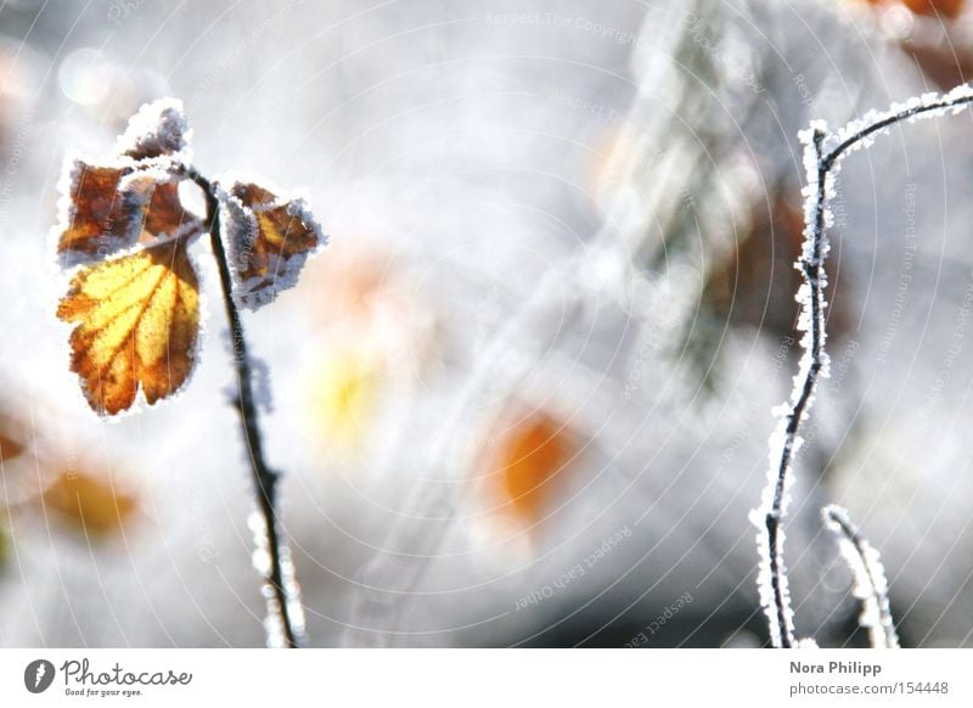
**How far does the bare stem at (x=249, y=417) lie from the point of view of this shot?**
12.9cm

